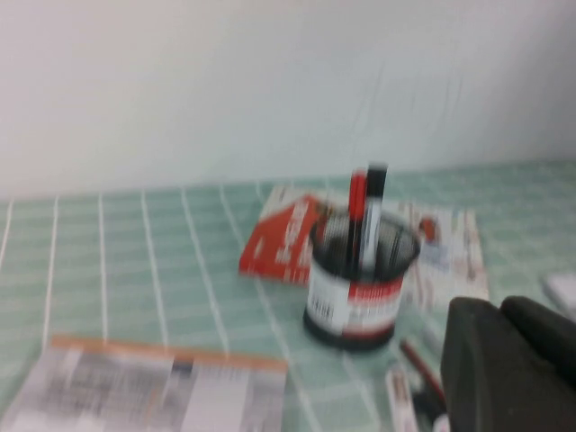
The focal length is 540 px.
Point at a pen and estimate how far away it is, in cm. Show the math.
Pixel: (376, 175)
Endpoints: (365, 269), (377, 167)
Apparent size = √((377 - 365)² + (269 - 167)²) = 103 px
Real size ≈ 8.0 cm
Depth = focal length · real size / apparent size = 540 · 8.0 / 103 = 41.9 cm
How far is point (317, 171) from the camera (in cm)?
73.0
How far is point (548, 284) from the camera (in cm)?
55.3
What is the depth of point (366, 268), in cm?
42.8
